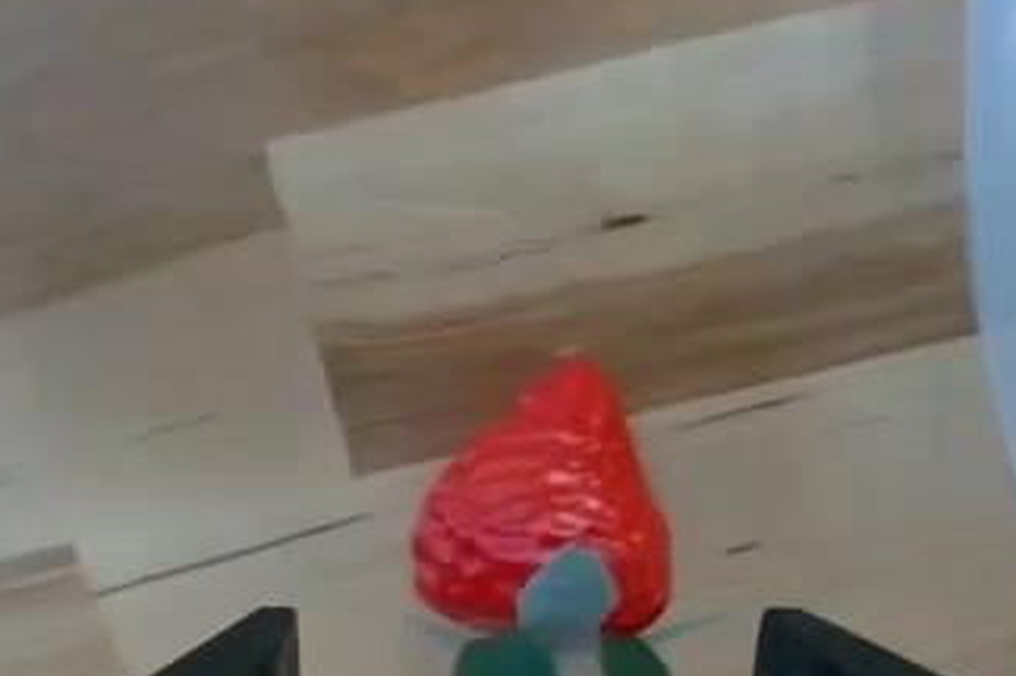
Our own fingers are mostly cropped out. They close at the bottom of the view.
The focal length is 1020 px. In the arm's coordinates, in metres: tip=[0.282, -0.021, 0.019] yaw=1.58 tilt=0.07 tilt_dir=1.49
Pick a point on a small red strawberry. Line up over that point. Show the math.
Small red strawberry: at (542, 507)
Going straight down, the gripper lands at: (528, 583)
Offset right in the image ≈ 0.002 m
Offset up in the image ≈ 0.009 m
Image right, in the arm's axes = (cos(yaw), sin(yaw)) = (cos(1.58), sin(1.58)) = (-0.009, 1.000)
Image up, in the arm's axes = (-sin(yaw), cos(yaw)) = (-1.000, -0.009)
Move = offset right × image right + offset up × image up = 0.002 × (-0.009, 1.000) + 0.009 × (-1.000, -0.009) = (-0.009, 0.002) m
New position = tip + move = (0.282, -0.021) + (-0.009, 0.002) = (0.273, -0.019) m
Distance to move = √((-0.009)² + 0.002²) = 0.009 m
Lined up before moving (within 0.02 m)? 0.009 < 0.02, so yes
